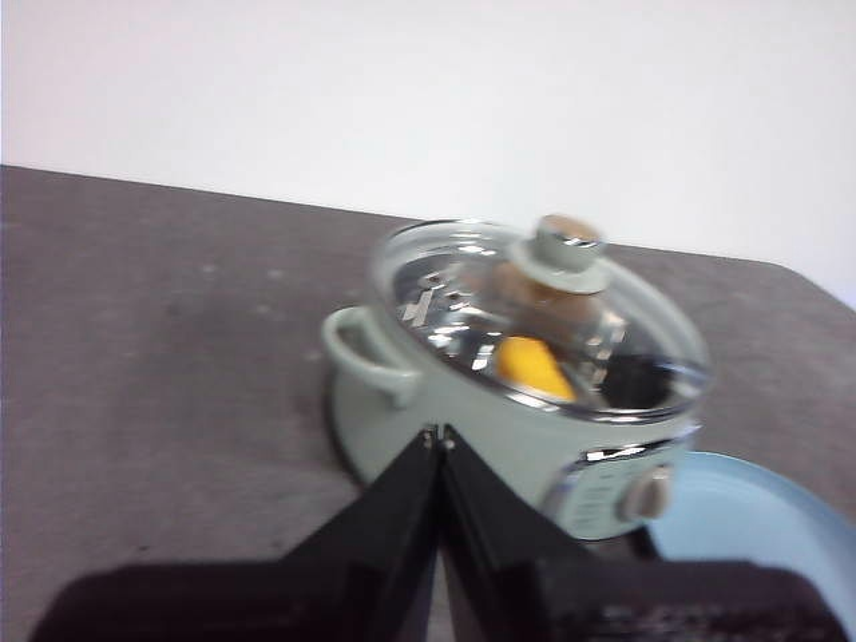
lateral offset of the knob @ (646, 498) from the gripper fingers? Roughly is fine.
=> Right by 121 mm.
How far to go forward till I'm level with the knob @ (646, 498)? Roughly is fine.
=> Around 180 mm.
In the image seen by the wrist camera, must the arm shift upward or downward to aim at the knob @ (646, 498)?
=> Down.
